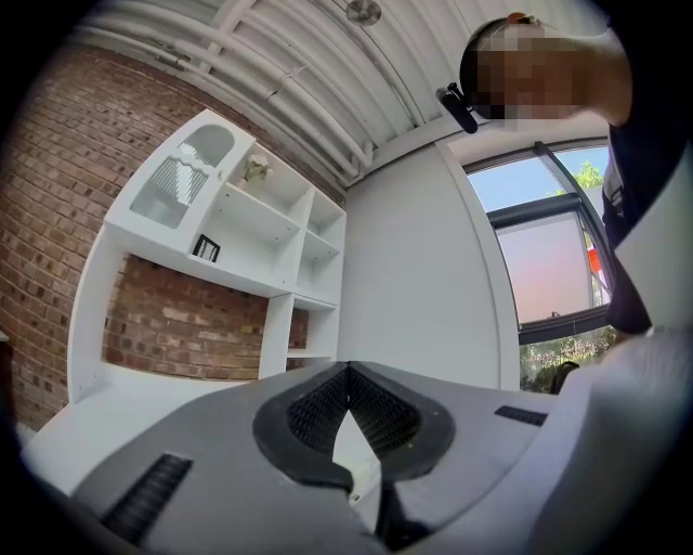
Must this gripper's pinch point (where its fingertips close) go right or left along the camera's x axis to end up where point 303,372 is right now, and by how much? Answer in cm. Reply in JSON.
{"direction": "left", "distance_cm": 3.6}

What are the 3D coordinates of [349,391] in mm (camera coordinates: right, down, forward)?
(0, 79, 98)

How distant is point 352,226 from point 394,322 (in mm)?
996

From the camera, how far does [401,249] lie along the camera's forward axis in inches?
44.75

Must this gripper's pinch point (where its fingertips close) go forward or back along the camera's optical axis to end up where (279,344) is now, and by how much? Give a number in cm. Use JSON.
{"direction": "forward", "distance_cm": 51.6}

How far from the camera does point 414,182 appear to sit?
1250mm

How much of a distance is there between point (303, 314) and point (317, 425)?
3.369 ft

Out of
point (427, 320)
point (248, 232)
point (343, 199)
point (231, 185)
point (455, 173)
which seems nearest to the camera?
point (231, 185)

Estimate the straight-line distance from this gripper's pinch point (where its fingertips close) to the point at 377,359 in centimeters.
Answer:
101.3

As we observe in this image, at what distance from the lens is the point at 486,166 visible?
1152mm

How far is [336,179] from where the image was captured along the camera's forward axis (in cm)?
166.5

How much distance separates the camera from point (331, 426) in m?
0.079

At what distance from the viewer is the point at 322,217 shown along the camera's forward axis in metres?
1.137

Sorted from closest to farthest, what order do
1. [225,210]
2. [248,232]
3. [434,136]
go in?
[225,210], [248,232], [434,136]

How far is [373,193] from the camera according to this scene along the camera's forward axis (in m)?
1.530

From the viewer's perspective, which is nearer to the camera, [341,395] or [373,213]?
[341,395]

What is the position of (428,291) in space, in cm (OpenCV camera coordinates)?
(47.8, 8.9, 93.0)

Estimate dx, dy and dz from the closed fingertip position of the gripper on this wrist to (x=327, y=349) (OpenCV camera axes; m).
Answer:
(-0.121, 0.331, 0.701)

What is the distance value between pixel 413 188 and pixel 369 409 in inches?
59.99

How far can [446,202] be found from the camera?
1.016m

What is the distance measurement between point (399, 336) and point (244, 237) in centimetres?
104.7

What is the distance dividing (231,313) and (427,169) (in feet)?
5.792

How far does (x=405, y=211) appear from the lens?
1.216m

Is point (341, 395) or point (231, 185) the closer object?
point (341, 395)

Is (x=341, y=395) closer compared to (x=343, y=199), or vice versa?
(x=341, y=395)

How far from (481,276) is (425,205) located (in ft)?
2.201

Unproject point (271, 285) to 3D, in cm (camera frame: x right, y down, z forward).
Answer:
(-30.4, 3.6, 60.2)
